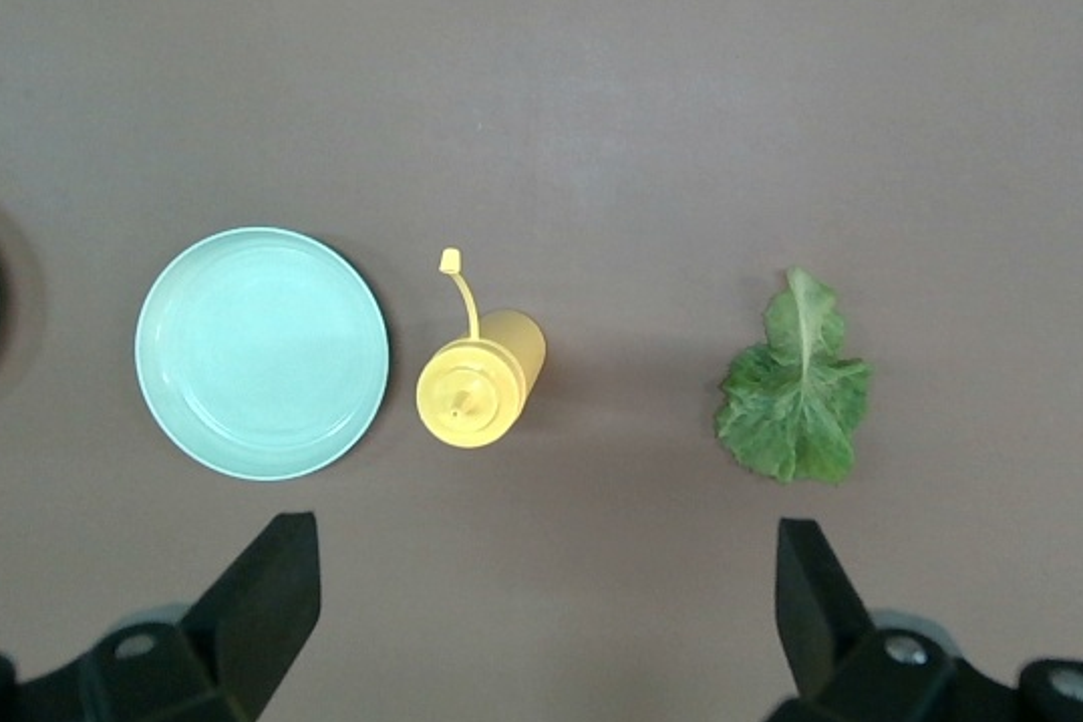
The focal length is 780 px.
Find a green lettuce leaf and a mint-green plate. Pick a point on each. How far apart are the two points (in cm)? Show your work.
Green lettuce leaf: at (792, 411), depth ≈ 61.0 cm
Mint-green plate: at (260, 326), depth ≈ 61.6 cm
Difference across the image ≈ 42.5 cm
Depth difference = 61.6 - 61.0 = 0.6 cm
Straight-line distance = sqrt(difference across the image^2 + depth difference^2) = sqrt(42.5^2 + 0.6^2) = 42.5 cm
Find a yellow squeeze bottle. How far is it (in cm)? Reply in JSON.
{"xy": [474, 387], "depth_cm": 44.9}
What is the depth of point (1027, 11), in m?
0.603
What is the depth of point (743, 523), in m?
0.629
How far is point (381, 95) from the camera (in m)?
0.614
